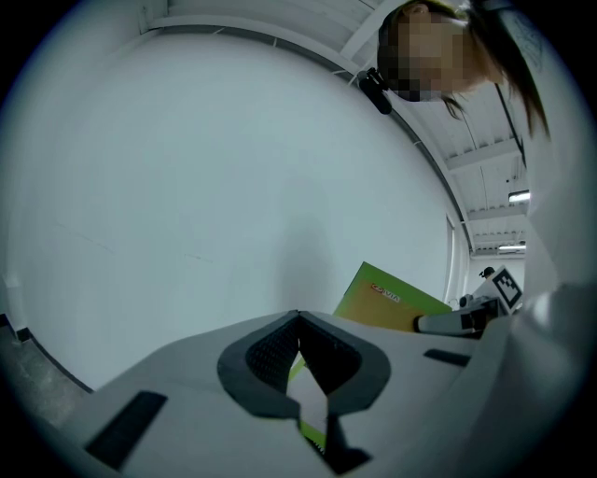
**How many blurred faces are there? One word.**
One

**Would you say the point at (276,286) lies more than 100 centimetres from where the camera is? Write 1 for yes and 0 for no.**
0

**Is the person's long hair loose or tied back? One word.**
Tied

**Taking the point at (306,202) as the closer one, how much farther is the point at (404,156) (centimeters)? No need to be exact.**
43

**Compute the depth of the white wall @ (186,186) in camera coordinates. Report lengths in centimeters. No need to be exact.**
38

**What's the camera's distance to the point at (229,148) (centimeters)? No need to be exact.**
45

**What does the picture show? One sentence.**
A fisheye view past a grey and black gripper shows a large white wall, a green and yellow item with printed lettering, and a person with a blurred face leaning in at the top right.

